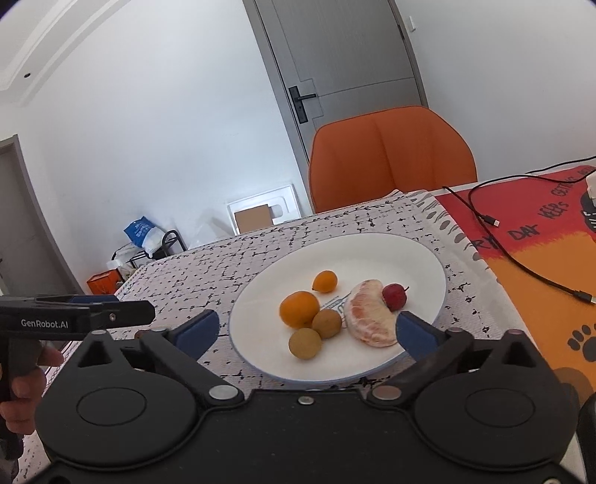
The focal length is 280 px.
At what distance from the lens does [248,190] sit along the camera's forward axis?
179.3cm

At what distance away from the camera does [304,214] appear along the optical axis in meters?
1.831

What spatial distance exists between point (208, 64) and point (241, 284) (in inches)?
65.77

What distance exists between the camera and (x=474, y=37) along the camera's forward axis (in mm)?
677

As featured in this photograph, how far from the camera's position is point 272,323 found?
0.276 meters

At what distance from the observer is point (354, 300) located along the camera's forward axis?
9.83 inches

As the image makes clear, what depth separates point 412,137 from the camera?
72.1cm

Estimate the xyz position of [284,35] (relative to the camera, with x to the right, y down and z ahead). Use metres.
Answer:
(-0.129, -1.265, 1.314)

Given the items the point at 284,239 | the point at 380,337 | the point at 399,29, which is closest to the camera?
the point at 380,337

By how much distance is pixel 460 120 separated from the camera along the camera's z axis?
43.83 inches

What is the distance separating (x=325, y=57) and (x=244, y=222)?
3.891ft

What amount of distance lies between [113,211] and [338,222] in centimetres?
219.6

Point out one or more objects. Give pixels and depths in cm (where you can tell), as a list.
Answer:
- white plate (417,252): 26.6 cm
- red-orange mat (540,260): 23.3 cm
- black cable (541,279)
- red lychee (394,295): 23.9 cm
- peeled pomelo segment (371,319): 22.3 cm
- small kumquat (324,280): 29.8 cm

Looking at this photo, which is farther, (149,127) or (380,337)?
(149,127)

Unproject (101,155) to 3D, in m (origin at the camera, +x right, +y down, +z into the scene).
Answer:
(-1.628, -0.721, 1.676)

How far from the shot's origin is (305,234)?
46.5cm

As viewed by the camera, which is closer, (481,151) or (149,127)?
(481,151)

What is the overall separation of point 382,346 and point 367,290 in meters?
0.065
